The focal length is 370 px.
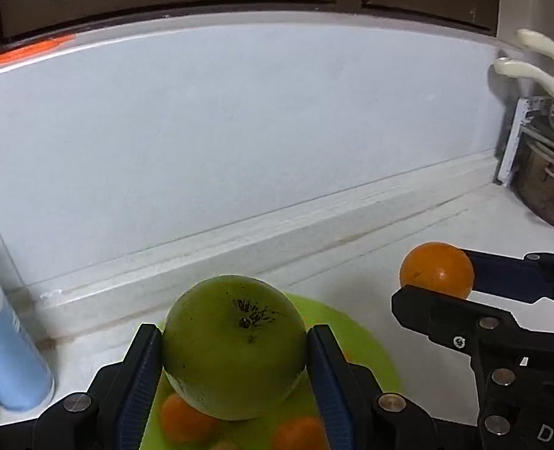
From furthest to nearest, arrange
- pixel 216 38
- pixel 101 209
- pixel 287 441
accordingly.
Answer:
pixel 101 209, pixel 216 38, pixel 287 441

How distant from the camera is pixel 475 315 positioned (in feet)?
0.373

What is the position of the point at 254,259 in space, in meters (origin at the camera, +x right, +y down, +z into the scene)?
(-0.023, 0.035, 0.377)

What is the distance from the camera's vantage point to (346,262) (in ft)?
1.350

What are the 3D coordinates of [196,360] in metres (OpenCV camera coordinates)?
(-0.022, 0.038, 0.097)

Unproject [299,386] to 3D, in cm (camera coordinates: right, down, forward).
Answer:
(2.0, 12.8, 27.5)

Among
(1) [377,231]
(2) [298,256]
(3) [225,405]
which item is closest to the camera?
(3) [225,405]

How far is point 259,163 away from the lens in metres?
0.337

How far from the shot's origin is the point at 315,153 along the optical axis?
0.366 m

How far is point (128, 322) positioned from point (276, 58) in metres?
0.278

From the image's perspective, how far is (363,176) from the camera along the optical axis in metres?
0.424

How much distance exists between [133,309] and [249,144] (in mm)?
190

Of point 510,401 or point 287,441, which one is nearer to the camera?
point 510,401

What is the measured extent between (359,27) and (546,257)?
0.272m

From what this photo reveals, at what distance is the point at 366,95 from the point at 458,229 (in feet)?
0.785

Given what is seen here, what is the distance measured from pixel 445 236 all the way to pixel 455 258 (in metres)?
0.347

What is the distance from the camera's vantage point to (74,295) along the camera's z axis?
0.954ft

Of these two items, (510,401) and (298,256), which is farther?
(298,256)

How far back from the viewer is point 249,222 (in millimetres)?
367

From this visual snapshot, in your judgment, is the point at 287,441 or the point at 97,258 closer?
the point at 287,441

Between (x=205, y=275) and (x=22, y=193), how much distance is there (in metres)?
0.188

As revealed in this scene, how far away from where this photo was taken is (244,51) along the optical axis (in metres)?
0.272

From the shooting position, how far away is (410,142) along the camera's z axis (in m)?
0.438
